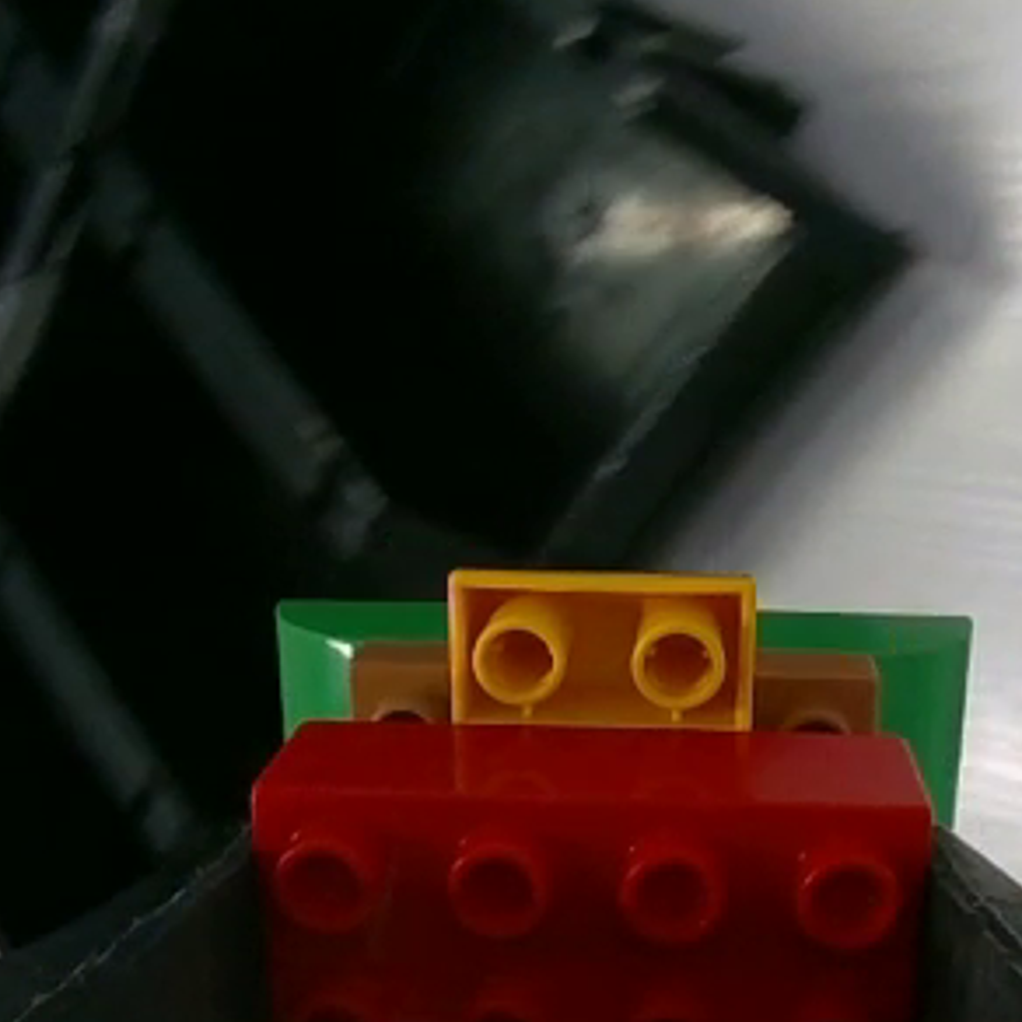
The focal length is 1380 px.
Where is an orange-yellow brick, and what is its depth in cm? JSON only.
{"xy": [600, 649], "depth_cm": 14.2}
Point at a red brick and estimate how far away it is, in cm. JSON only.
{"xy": [589, 911], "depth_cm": 13.0}
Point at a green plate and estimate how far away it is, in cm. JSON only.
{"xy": [904, 680], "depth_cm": 17.3}
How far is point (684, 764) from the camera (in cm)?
13.5
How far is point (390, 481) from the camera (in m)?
0.317
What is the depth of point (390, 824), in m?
0.129
